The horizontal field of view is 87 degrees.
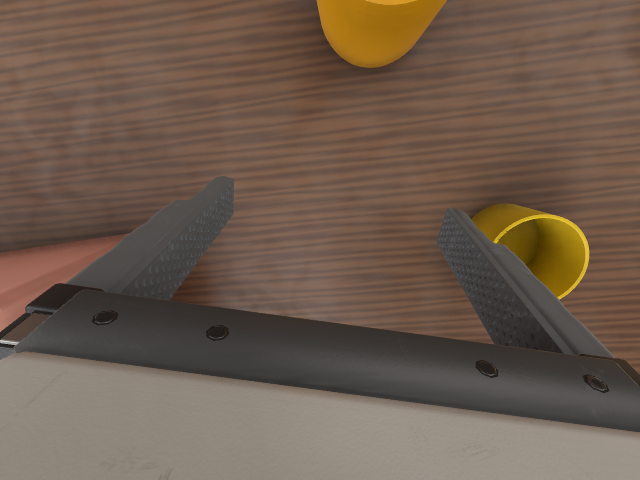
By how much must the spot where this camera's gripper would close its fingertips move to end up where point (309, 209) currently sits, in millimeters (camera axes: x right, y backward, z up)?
(-20, -92, 9)

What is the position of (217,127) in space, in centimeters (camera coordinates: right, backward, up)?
(-8.7, -28.5, 9.5)

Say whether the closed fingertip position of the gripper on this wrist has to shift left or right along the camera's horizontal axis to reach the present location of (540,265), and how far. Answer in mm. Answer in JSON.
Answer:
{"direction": "right", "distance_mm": 171}

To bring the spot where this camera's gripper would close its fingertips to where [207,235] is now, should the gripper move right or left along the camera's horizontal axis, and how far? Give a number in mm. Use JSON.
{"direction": "left", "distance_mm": 67}

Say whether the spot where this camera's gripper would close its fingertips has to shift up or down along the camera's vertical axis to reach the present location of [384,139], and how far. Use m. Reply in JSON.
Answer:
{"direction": "up", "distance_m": 0.065}

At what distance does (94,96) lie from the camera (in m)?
0.284

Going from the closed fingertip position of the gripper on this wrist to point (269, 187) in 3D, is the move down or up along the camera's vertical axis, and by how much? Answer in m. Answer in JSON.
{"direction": "up", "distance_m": 0.028}

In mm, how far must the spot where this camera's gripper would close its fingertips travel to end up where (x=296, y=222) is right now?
102

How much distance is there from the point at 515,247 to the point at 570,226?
2.34 inches

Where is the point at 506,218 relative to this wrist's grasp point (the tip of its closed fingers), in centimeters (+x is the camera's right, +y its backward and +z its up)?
(12.4, -3.7, -0.2)

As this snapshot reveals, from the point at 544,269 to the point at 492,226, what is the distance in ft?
0.217

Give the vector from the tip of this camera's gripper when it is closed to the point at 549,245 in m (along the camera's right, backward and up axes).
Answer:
(0.175, -0.065, -0.022)

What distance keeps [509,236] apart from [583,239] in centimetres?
5.8

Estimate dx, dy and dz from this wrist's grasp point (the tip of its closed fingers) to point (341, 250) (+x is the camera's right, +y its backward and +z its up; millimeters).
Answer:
(9, -101, -28)

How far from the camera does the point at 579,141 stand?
0.881 ft

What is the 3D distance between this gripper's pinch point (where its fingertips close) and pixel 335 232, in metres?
0.097

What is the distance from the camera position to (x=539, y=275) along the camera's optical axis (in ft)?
0.889

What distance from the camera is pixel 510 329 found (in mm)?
123

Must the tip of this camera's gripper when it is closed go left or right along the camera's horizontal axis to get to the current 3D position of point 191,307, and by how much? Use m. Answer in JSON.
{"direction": "left", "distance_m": 0.041}

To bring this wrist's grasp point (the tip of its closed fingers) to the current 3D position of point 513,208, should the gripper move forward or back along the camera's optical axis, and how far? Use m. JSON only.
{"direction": "forward", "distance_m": 0.052}
